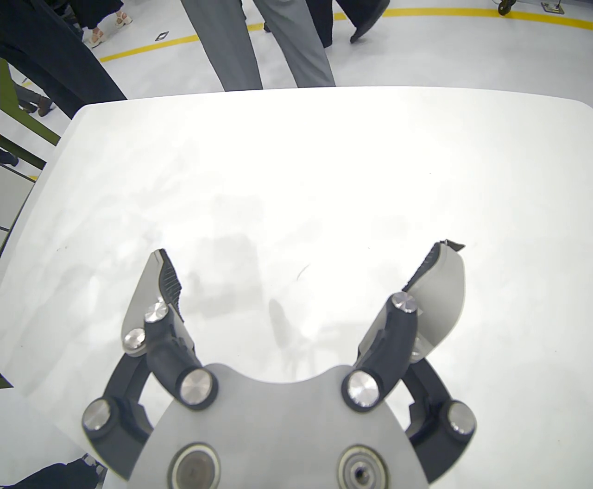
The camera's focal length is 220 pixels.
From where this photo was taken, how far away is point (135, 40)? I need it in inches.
About 76.8 in.
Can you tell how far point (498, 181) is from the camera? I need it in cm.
About 24.3 cm.
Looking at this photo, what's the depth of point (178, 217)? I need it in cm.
About 33.9 cm.
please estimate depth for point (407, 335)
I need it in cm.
About 6.7 cm.
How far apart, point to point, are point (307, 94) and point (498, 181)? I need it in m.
About 0.295 m.
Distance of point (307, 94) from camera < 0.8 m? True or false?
True.
